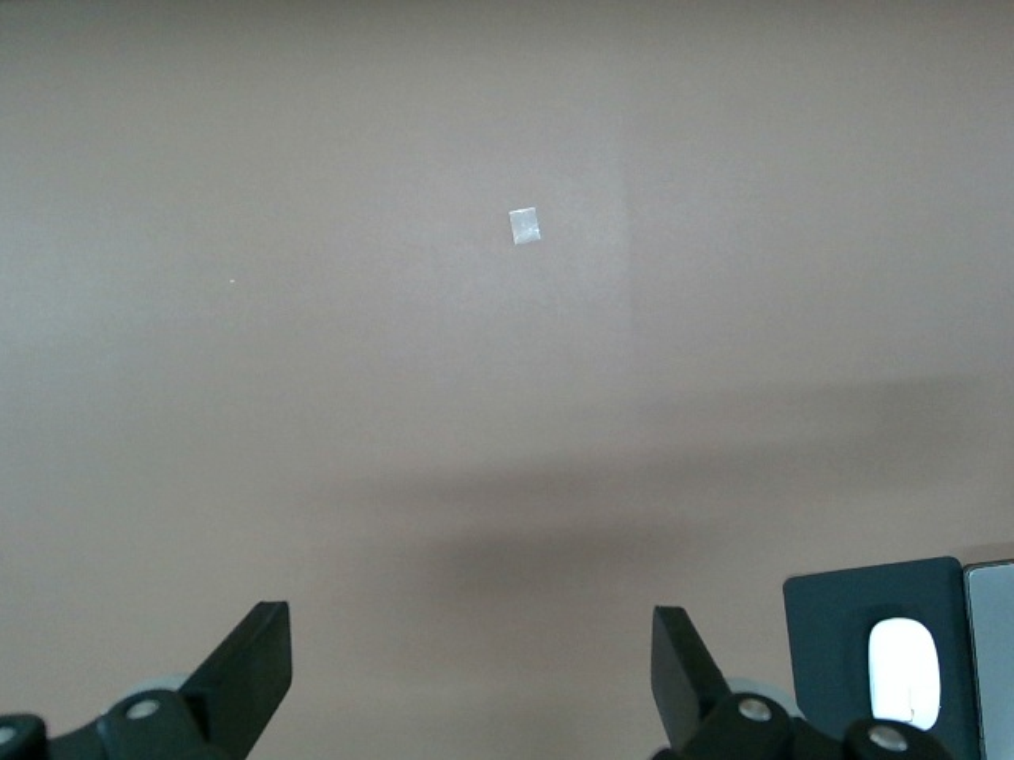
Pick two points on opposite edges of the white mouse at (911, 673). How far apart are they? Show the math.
Physical size ~ 5.8 cm
Endpoints: (870, 673), (938, 673)
Size in pixels = 938 - 870 = 68 px
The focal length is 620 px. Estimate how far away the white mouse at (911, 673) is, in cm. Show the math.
Depth = focal length * physical size / size in pixels = 620 * 5.8 / 68 = 52.9 cm
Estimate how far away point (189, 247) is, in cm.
57.8
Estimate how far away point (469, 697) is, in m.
0.60
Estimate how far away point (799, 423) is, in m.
0.56
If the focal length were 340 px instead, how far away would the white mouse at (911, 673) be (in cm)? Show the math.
Depth = focal length * physical size / size in pixels = 340 * 5.8 / 68 = 29.0 cm
